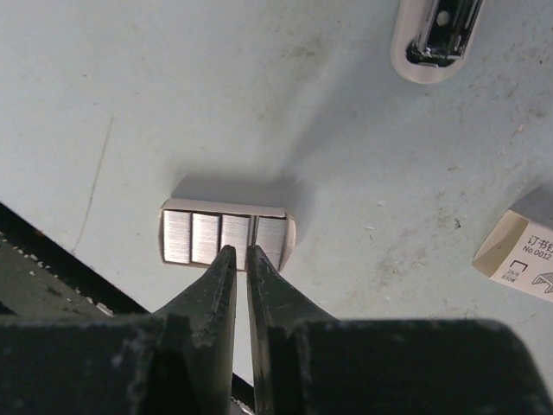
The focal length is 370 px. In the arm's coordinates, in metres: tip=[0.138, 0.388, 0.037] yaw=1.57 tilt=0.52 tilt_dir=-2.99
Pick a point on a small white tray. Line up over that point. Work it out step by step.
Small white tray: pixel (289, 241)
Spot straight below the gripper: (244, 229)
Error right in the picture ≈ 0.020 m
Error up in the picture ≈ -0.005 m
Picture right, in the arm's axes = (cos(yaw), sin(yaw)) = (cos(1.57), sin(1.57)) = (0.001, 1.000)
Picture up, in the arm's axes = (-sin(yaw), cos(yaw)) = (-1.000, 0.001)
Move = error right × picture right + error up × picture up = 0.020 × (0.001, 1.000) + (-0.005) × (-1.000, 0.001) = (0.005, 0.020) m
Goal = tip + move = (0.138, 0.388) + (0.005, 0.020) = (0.143, 0.408) m
Distance to move = √(0.005² + 0.020²) = 0.021 m
Lined up already (within 0.02 m)? 0.021 ≥ 0.02, so no
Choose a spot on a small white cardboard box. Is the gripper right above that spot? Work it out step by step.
Small white cardboard box: pixel (547, 254)
Spot straight below the gripper: (244, 229)
Error right in the picture ≈ 0.130 m
Error up in the picture ≈ -0.007 m
Picture right, in the arm's axes = (cos(yaw), sin(yaw)) = (cos(1.57), sin(1.57)) = (0.001, 1.000)
Picture up, in the arm's axes = (-sin(yaw), cos(yaw)) = (-1.000, 0.001)
Move = error right × picture right + error up × picture up = 0.130 × (0.001, 1.000) + (-0.007) × (-1.000, 0.001) = (0.007, 0.130) m
Goal = tip + move = (0.138, 0.388) + (0.007, 0.130) = (0.145, 0.518) m
Distance to move = √(0.007² + 0.130²) = 0.130 m
Lined up (within 0.02 m)? 0.130 ≥ 0.02, so no
